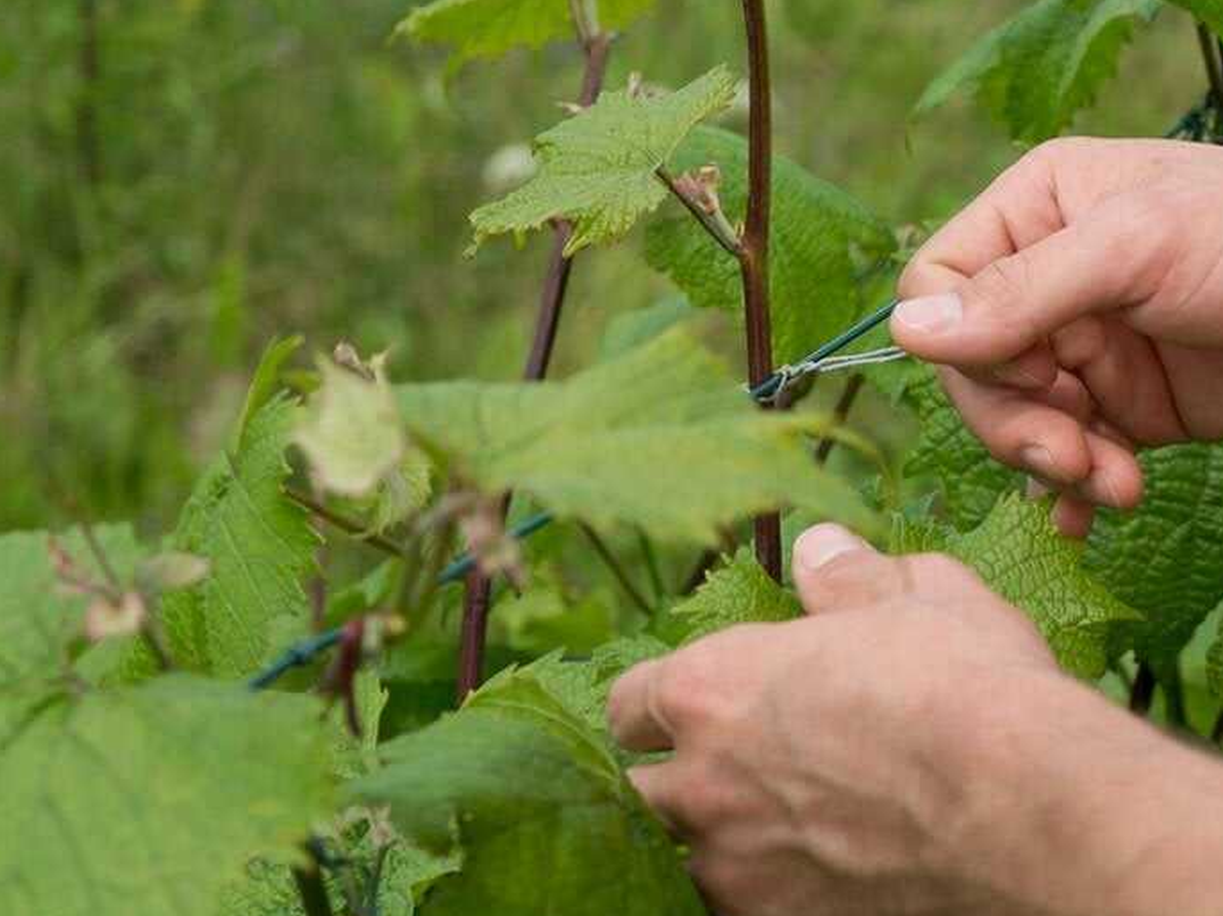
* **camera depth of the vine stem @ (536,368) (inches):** 47.5
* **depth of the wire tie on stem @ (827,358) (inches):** 44.1
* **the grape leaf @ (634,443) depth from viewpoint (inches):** 32.7
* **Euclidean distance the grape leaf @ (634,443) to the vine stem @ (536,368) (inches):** 15.0
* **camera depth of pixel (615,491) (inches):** 32.0
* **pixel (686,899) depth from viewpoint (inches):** 36.0
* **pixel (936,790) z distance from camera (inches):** 33.8
